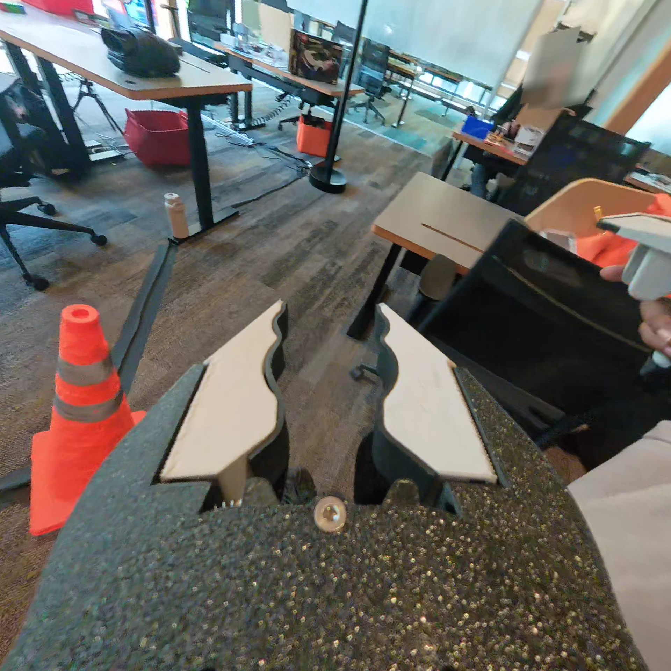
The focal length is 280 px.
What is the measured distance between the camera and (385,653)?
38mm

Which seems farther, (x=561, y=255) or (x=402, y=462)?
(x=561, y=255)

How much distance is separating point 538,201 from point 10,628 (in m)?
2.54

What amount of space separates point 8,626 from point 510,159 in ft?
10.84

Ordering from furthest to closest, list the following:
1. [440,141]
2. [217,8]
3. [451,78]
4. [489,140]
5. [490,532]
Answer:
1. [440,141]
2. [451,78]
3. [217,8]
4. [489,140]
5. [490,532]

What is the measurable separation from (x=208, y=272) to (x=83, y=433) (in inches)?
44.94

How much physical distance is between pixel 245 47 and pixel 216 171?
119.8 centimetres

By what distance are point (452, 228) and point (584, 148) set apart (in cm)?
98.2

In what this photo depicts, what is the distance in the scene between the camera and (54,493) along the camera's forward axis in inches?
30.57

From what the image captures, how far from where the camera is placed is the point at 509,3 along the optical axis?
3076mm

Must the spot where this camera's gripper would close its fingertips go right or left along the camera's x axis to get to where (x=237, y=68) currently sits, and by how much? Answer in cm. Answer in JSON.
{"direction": "left", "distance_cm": 90.9}

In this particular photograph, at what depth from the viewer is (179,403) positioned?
0.08 meters

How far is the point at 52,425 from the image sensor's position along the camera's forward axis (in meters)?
0.64

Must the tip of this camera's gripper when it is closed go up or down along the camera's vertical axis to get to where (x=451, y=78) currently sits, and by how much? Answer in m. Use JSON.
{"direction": "up", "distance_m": 3.387}

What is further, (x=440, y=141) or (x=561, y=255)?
(x=440, y=141)

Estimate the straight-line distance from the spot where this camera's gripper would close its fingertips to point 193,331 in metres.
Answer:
1.38

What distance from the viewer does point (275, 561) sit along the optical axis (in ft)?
0.15

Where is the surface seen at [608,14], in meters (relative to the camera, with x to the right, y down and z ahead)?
(2.825, -3.320, 2.909)

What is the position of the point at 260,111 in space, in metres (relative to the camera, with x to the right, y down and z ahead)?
(-0.976, -2.928, 3.682)

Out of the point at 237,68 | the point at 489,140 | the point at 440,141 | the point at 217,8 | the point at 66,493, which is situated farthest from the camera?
the point at 440,141

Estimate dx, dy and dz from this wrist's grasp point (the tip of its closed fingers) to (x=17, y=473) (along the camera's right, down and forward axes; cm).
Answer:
(-98.7, 44.2, 72.1)

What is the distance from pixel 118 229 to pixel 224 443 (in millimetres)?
2132

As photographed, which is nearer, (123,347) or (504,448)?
(504,448)

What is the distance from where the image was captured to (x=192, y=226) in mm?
1809

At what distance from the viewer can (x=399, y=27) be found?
3.58 meters

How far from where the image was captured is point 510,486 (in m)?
0.06

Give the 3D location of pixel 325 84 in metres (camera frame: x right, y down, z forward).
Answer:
(-0.091, -2.208, 2.479)
